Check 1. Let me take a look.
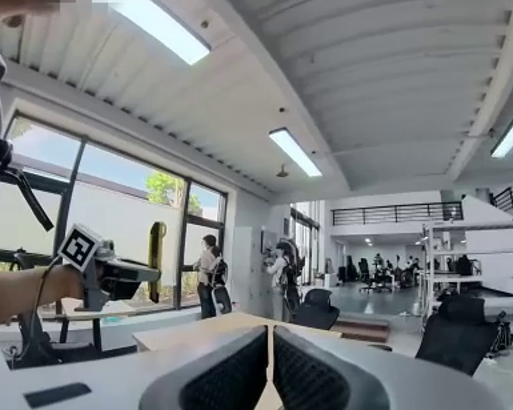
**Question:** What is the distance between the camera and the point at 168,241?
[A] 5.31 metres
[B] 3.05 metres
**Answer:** B

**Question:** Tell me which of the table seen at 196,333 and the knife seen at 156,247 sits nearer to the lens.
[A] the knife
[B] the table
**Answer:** A

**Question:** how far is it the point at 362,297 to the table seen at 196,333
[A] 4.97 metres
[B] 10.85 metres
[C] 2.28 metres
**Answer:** A

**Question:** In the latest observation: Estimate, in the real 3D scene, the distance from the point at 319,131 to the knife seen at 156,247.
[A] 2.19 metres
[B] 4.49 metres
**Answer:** A

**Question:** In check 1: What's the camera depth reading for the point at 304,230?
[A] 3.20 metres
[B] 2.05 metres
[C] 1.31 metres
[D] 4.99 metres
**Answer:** D

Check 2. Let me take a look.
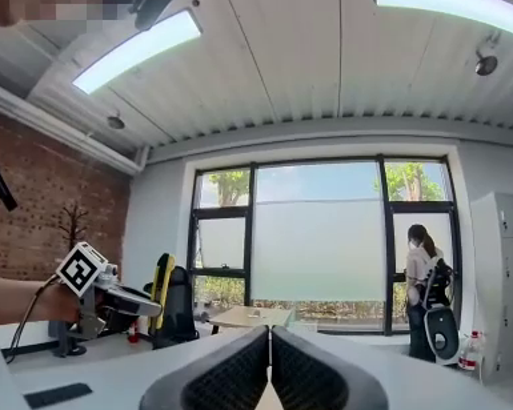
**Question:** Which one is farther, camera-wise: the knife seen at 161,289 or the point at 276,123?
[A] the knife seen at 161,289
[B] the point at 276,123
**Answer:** B

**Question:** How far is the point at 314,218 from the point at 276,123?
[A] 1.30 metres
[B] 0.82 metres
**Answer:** A

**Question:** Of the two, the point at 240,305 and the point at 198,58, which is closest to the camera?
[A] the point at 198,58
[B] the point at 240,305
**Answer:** A

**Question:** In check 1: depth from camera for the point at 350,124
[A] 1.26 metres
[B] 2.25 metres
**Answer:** B

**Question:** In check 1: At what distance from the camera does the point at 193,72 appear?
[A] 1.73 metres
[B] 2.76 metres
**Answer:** A

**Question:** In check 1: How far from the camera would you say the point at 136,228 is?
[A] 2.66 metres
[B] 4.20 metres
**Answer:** A

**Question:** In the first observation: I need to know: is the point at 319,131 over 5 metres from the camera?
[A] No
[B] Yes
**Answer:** A

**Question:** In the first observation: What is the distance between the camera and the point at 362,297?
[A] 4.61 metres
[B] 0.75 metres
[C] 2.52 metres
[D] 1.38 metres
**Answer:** A

